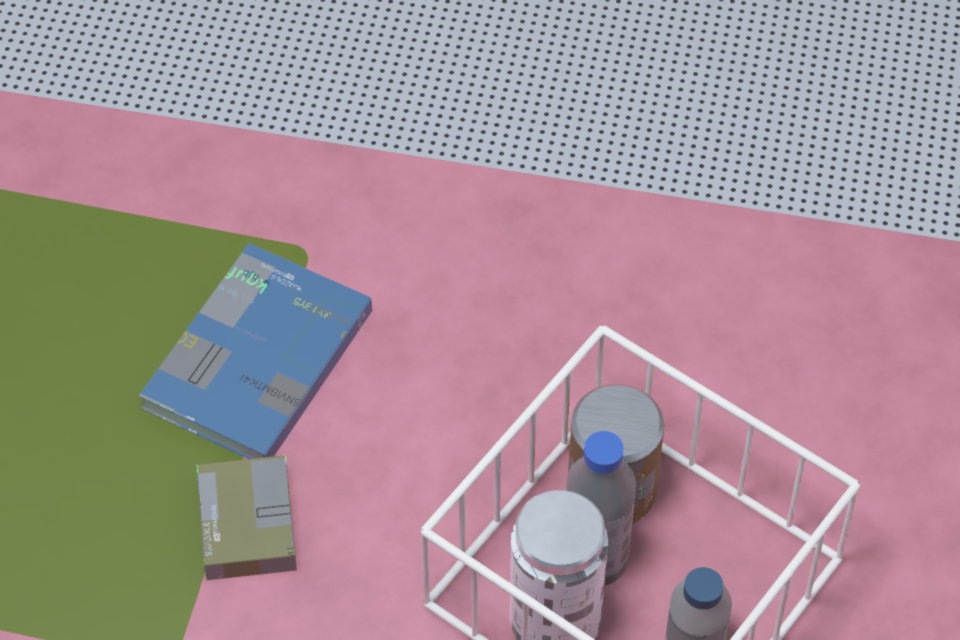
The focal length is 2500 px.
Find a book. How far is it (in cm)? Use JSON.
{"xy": [256, 354], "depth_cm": 212.0}
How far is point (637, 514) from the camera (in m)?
2.04
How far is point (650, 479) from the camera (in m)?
2.00
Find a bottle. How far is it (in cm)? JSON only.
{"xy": [699, 607], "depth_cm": 191.1}
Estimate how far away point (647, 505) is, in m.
2.04
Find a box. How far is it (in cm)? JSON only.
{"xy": [246, 517], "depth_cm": 202.4}
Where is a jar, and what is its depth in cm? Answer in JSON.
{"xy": [559, 564], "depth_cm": 185.9}
